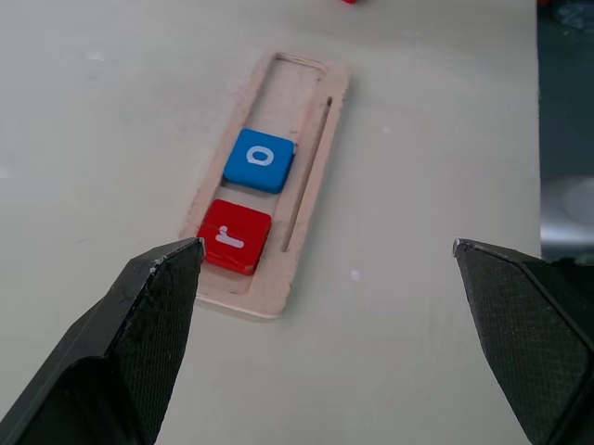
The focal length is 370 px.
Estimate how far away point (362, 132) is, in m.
0.222
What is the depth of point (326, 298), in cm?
17.7
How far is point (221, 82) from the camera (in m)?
0.231
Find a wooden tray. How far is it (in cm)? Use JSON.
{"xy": [293, 97], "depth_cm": 22.8}
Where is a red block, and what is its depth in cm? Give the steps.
Position in the image: (234, 231)
Opposite edges: (201, 225), (262, 246)
Apparent size = sqrt((262 - 201)**2 + (246 - 225)**2) = 65 px
Real size ~ 3.2 cm
Depth = focal length * real size / apparent size = 370 * 3.2 / 65 = 18.2 cm
